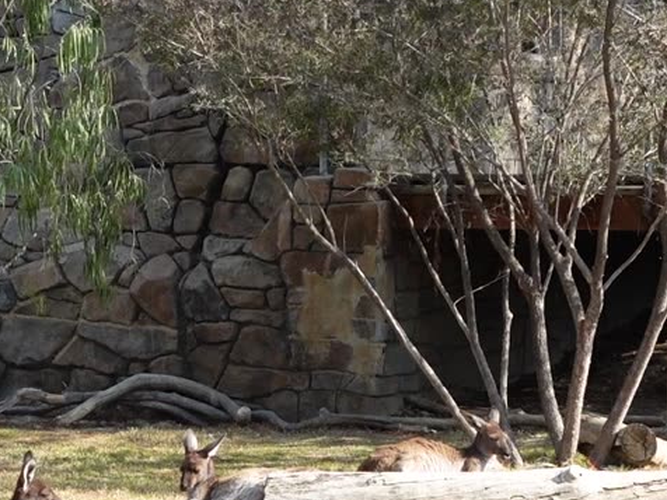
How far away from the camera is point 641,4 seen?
12.0 meters

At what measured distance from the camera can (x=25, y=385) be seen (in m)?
17.5

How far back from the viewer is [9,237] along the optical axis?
1751 cm

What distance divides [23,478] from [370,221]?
772cm

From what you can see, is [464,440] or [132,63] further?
[132,63]

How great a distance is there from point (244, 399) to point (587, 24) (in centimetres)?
675

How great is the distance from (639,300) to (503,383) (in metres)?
8.44

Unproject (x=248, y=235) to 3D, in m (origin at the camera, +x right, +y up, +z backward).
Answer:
(-0.91, 0.15, -16.76)

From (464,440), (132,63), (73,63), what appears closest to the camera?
(73,63)

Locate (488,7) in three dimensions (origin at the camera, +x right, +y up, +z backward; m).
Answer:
(1.11, 1.75, -11.44)

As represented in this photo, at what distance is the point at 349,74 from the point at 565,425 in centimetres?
320

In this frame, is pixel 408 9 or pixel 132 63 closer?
pixel 408 9

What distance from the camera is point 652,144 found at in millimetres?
12363

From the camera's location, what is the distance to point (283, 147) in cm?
1473

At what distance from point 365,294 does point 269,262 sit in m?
1.17

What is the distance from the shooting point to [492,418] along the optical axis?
11586 millimetres

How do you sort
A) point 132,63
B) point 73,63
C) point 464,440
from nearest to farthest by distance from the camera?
point 73,63 < point 464,440 < point 132,63

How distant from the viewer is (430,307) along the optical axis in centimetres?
1673

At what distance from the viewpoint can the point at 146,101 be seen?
17220 mm

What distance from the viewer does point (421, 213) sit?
16144mm

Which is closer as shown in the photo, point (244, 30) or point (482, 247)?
point (244, 30)

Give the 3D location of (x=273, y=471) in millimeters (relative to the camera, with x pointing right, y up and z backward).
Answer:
(-402, -1495, -10468)

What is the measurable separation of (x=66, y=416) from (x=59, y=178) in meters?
4.86
